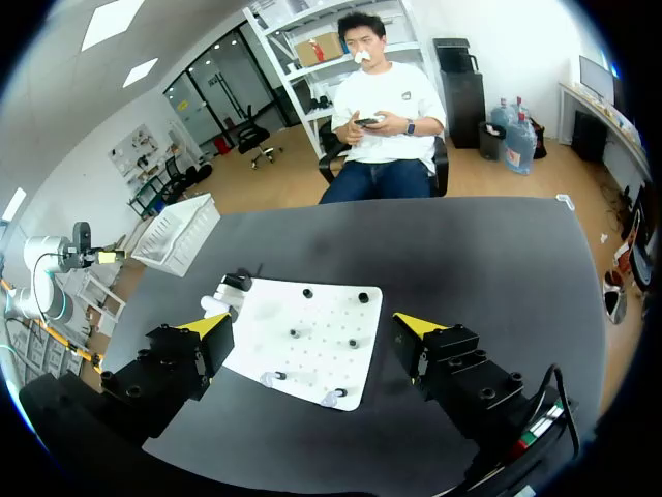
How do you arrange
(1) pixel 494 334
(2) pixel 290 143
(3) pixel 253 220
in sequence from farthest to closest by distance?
(2) pixel 290 143 > (3) pixel 253 220 > (1) pixel 494 334

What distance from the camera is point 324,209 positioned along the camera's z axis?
1.425 feet

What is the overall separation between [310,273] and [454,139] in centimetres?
196.5

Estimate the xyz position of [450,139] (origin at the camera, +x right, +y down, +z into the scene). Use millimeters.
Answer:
(1276, -992, 1680)

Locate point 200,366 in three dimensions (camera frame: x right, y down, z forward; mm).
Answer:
(-45, 47, 64)

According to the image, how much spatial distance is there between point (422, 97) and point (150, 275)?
1.162m

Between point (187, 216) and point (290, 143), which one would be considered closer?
point (187, 216)

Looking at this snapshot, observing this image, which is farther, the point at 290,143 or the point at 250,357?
the point at 290,143

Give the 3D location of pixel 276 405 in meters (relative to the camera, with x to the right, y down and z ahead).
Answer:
(-0.053, 0.206, 0.216)

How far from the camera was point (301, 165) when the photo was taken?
7.700ft

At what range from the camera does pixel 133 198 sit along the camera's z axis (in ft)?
8.795

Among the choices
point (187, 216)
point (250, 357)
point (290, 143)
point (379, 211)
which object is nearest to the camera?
point (250, 357)

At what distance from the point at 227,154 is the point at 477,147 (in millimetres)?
4472

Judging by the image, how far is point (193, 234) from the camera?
50.8 centimetres

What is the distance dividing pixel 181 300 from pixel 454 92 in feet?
6.926

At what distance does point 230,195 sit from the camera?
258.0 centimetres

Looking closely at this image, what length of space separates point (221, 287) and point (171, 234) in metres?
0.491

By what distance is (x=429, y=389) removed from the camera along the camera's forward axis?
6.4 cm

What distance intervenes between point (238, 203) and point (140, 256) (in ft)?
6.199

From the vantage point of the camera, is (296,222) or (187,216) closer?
(296,222)

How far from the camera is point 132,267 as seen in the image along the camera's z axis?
2581mm

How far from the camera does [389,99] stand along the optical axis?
676 millimetres

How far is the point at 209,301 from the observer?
1.058ft
